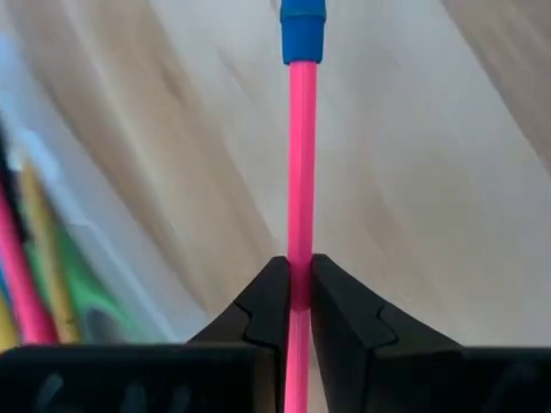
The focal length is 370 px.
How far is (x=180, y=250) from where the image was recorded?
0.545 ft

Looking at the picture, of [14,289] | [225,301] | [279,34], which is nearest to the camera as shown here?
[279,34]

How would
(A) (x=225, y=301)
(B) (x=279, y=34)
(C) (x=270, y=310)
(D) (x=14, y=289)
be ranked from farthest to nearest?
(D) (x=14, y=289)
(A) (x=225, y=301)
(B) (x=279, y=34)
(C) (x=270, y=310)

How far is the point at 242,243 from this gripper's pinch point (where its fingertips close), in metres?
0.047

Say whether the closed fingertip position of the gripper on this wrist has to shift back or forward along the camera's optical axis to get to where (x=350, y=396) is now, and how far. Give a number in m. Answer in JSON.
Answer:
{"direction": "back", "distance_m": 0.041}

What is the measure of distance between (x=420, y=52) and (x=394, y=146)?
0.029m

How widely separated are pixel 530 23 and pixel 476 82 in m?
0.018

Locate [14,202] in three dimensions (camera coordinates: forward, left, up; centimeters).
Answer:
(19.7, 14.2, 0.2)

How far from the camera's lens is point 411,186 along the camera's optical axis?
0.120m

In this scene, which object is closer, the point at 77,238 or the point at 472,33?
the point at 472,33

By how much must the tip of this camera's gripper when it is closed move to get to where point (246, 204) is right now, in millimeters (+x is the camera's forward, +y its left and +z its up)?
(38, 19, 21)

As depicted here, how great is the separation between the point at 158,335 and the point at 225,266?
0.046 m

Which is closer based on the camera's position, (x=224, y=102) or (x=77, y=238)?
(x=224, y=102)

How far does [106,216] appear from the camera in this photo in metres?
0.150

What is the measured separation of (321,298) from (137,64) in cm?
13.6

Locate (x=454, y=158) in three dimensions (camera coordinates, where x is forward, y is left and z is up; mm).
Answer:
(113, -54, 14)

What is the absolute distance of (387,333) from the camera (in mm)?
63

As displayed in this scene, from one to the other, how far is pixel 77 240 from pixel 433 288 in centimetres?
16.6

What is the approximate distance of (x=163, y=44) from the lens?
15.6 centimetres

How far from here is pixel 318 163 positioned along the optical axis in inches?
5.22

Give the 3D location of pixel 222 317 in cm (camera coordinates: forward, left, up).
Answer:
(6.8, 1.0, -2.1)

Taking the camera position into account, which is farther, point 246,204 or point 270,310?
point 246,204

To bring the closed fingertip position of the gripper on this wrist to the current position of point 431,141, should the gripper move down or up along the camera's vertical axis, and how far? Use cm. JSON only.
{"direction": "up", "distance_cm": 4.0}

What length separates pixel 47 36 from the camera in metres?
0.188

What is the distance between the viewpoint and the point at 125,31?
164mm

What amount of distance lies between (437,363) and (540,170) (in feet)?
0.294

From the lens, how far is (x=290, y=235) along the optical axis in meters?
0.099
